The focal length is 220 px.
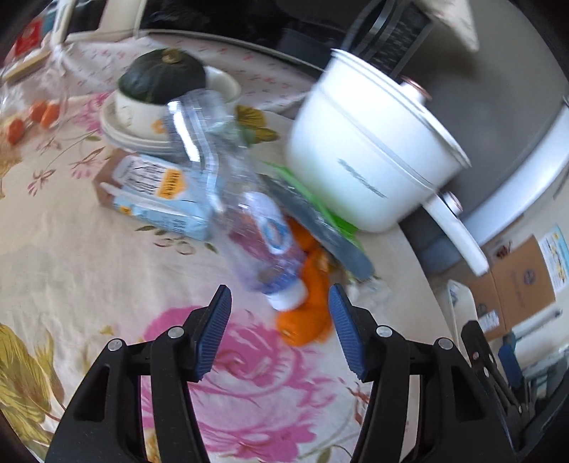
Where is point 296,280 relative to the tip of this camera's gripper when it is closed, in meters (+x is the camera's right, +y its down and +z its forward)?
(0.013, 0.000, 0.038)

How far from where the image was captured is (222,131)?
140mm

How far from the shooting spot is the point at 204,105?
5.13 inches

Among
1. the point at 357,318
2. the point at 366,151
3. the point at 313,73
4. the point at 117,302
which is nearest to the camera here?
the point at 357,318

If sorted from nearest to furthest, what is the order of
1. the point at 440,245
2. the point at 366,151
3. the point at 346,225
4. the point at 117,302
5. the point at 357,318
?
the point at 357,318 → the point at 117,302 → the point at 366,151 → the point at 346,225 → the point at 440,245

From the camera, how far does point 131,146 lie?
0.168 m

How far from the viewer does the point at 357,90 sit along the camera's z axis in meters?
0.176

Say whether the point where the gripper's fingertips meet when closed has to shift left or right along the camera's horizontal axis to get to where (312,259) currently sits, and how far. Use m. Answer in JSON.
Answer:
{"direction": "right", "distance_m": 0.030}

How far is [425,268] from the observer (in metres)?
0.429

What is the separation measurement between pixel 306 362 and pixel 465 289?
648 mm

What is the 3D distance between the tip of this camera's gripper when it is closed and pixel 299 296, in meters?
0.044

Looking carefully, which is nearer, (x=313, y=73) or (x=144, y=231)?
(x=144, y=231)

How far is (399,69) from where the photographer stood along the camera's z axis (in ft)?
0.950

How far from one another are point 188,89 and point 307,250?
0.677ft

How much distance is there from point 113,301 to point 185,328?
10.3 centimetres

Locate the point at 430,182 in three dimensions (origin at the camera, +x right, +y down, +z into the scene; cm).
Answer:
(17.5, -6.2, 20.6)

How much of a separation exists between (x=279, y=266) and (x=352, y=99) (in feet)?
0.586

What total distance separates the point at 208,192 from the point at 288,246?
0.222 ft

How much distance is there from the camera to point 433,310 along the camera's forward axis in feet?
0.925

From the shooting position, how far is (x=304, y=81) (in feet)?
1.154

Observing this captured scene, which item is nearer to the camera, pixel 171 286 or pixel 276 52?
pixel 171 286

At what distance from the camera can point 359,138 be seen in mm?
197

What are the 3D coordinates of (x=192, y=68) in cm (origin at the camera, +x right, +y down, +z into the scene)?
(-9.3, -17.7, 16.8)

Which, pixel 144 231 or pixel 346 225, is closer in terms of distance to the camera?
pixel 144 231

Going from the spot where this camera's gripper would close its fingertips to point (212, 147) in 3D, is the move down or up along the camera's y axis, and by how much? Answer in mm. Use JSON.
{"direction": "up", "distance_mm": 95}

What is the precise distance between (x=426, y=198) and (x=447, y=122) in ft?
1.026

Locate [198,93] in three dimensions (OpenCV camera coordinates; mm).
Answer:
(-59, -103, 127)
